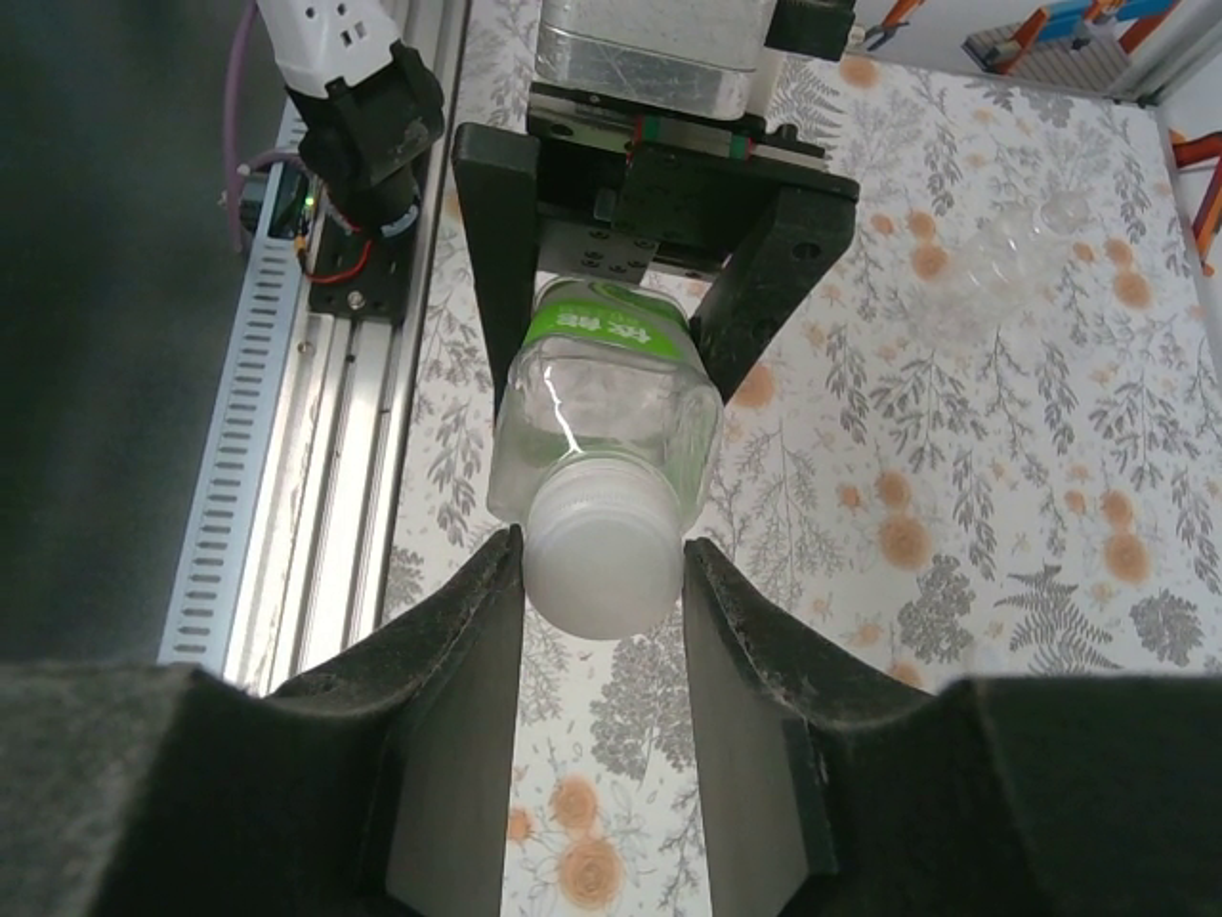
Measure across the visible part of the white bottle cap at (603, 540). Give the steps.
True span: about 3.6 cm
Endpoints: (603, 457), (603, 639)
Span in pixels = 639 - 457 = 182 px
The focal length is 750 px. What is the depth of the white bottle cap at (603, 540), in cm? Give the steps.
Depth = focal length * true span / span in pixels = 750 * 3.6 / 182 = 14.8 cm
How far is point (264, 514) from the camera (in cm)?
50.9
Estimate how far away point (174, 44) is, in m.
0.617
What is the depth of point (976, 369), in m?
0.640
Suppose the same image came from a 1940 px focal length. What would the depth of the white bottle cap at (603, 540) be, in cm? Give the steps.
Depth = focal length * true span / span in pixels = 1940 * 3.6 / 182 = 38.4 cm
